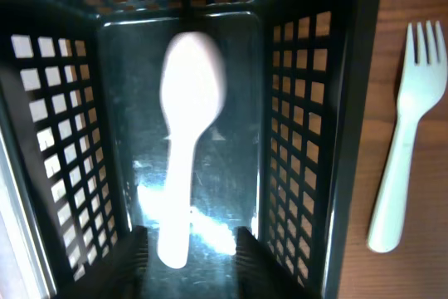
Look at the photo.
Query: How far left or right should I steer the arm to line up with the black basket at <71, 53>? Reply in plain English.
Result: It comes to 0.060 meters left.
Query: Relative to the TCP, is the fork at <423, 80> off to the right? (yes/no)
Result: Yes
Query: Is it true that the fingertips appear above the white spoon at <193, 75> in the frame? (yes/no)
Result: No.
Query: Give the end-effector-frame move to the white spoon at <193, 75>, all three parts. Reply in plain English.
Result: It needs 0.002 meters right, 0.048 meters up and 0.070 meters forward.
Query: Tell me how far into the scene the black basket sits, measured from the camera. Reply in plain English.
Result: Roughly 0.134 meters.
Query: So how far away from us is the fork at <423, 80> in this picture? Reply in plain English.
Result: I'd say 0.159 meters.
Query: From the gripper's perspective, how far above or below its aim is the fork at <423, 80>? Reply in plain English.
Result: 0.042 meters up in the wrist view.
